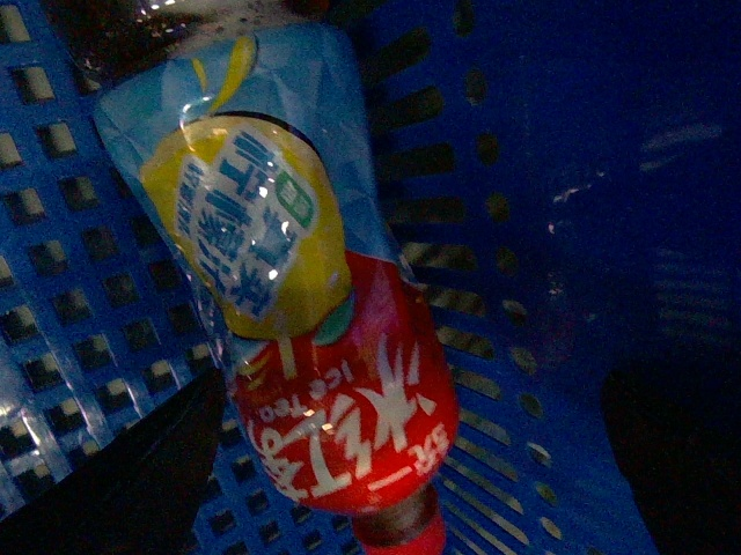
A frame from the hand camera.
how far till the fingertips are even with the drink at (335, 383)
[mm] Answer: 6mm
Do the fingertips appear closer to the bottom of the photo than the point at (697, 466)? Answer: no
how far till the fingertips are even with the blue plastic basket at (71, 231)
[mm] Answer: 42mm
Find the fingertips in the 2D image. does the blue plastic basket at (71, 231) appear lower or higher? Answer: higher
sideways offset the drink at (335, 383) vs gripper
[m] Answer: left by 0.016m
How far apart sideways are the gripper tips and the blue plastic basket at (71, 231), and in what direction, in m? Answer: left by 0.092m
